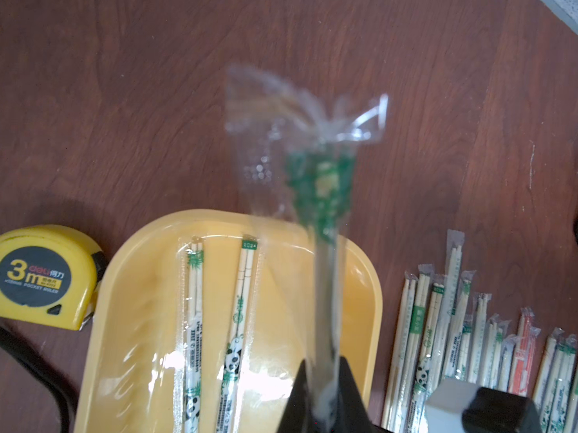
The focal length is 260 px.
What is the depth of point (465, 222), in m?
0.296
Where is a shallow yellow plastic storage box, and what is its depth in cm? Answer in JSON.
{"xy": [133, 358], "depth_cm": 18.8}
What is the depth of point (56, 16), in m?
0.176
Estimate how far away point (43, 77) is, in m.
0.175
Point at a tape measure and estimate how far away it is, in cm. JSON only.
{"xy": [39, 268], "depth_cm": 15.7}
